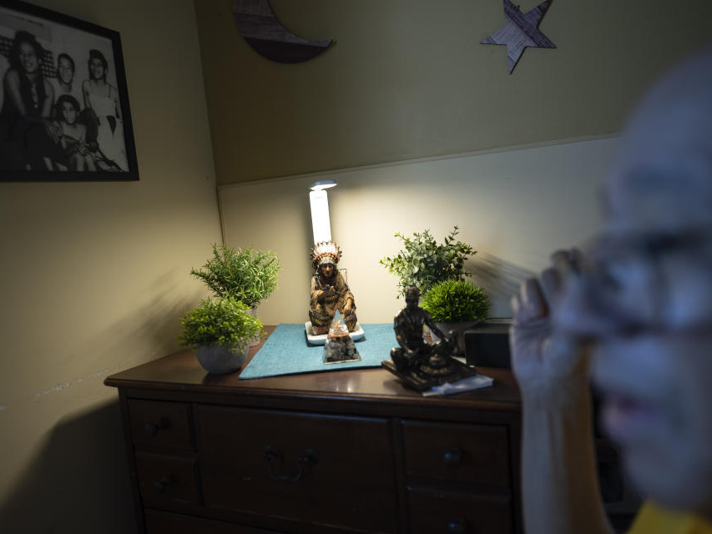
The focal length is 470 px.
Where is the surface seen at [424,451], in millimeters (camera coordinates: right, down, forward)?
(156, 421, 1074)

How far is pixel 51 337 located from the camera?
1.42 m

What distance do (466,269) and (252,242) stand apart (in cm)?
91

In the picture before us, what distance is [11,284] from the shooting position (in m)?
1.33

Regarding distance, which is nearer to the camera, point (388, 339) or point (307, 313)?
point (388, 339)

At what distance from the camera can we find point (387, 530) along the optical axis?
112 cm

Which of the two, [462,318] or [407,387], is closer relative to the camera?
[407,387]

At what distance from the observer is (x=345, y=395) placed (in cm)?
112

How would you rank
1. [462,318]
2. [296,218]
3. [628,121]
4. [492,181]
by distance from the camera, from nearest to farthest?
1. [628,121]
2. [462,318]
3. [492,181]
4. [296,218]

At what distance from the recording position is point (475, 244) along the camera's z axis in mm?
1609

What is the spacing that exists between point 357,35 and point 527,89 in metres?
0.64

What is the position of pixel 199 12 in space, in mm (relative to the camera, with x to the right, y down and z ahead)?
(-658, -1065, 1980)

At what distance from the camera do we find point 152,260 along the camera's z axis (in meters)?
1.74

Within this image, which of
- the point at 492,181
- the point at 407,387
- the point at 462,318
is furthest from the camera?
the point at 492,181

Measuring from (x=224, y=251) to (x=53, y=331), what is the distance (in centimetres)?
69

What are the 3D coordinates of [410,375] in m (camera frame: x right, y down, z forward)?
(0.13, 0.26, 1.14)

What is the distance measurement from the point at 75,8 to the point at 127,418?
1298 mm

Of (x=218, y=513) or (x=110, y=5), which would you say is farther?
(x=110, y=5)

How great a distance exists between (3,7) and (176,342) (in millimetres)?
1163

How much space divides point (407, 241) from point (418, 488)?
30.3 inches

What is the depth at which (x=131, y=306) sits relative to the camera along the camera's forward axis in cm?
166

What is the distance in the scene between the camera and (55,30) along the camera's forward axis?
143cm

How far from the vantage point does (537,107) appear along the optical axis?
4.90 ft
